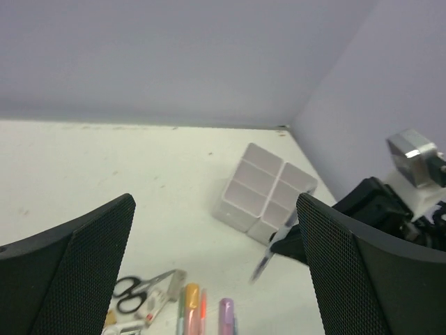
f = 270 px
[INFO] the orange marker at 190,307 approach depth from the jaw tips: 0.05 meters.
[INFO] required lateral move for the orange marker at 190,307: Left.
